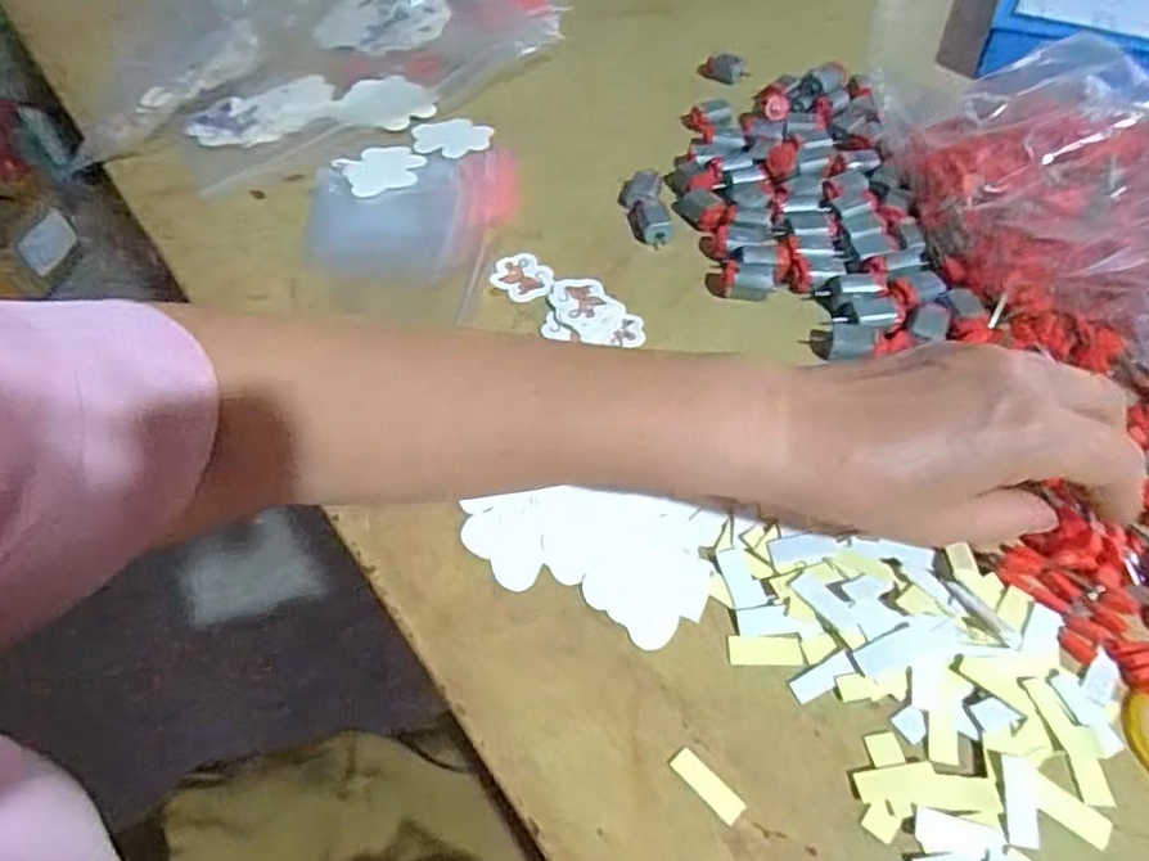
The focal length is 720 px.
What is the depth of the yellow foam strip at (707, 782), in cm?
26.3
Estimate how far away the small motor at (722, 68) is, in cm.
57.1
